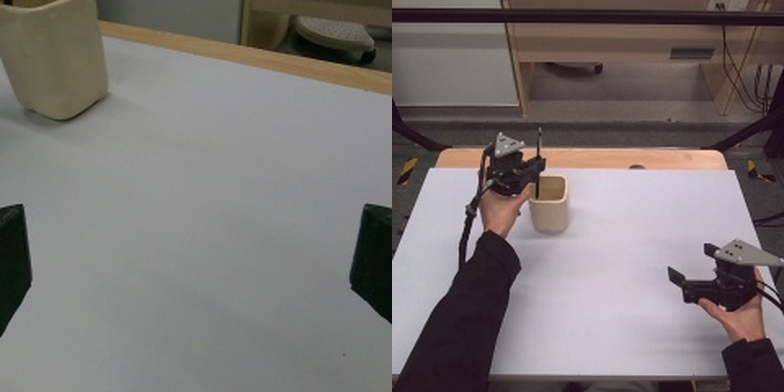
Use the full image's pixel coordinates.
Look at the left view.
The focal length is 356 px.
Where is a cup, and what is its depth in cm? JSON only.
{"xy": [49, 54], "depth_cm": 30.3}
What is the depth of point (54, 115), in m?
0.348
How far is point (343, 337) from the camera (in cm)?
18.7
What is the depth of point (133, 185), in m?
0.284
